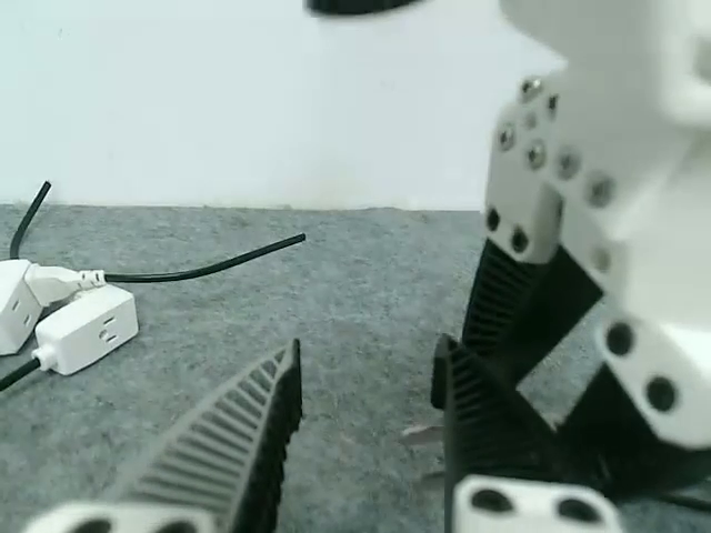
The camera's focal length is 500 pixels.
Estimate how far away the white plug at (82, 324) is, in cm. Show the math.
Actual size ~ 3.4 cm
Edge pixels: (69, 304), (102, 356)
Size in the image = sqrt((102 - 69)**2 + (356 - 304)**2) = 62 px
Distance = focal length * actual size / size in the image = 500 * 3.4 / 62 = 27.4 cm
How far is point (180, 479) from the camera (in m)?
0.083
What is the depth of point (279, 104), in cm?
43.1
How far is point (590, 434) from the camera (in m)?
0.110
